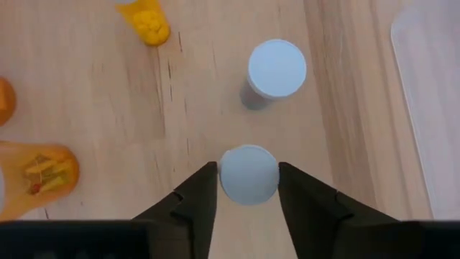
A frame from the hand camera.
[request] What's the minimum gripper opening that fits around the white cap near column 277, row 73? No need to be exact.
[reply] I'd put it at 25 millimetres.
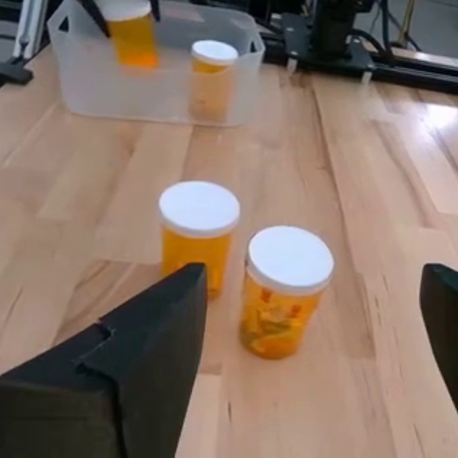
[request] What's the minimum gripper opening that fits around the orange medicine bottle near column 289, row 257? No need to be exact.
[reply] I'd put it at 41 millimetres.
